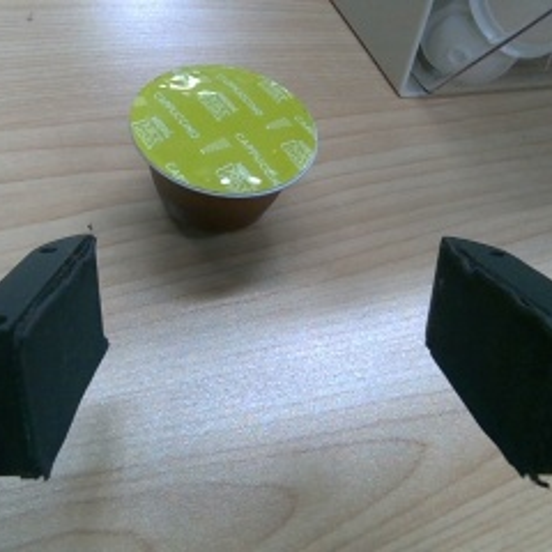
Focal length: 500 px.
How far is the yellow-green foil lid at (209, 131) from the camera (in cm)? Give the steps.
Actual size ≈ 5.2 cm
Edge pixels: (132, 131), (313, 131)
Size in the image = 313 − 132 = 181 px
Distance from the camera = focal length × actual size ÷ size in the image = 500 × 5.2 ÷ 181 = 14.4 cm
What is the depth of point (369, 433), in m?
0.14
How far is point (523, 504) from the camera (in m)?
0.13
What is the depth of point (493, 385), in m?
0.08
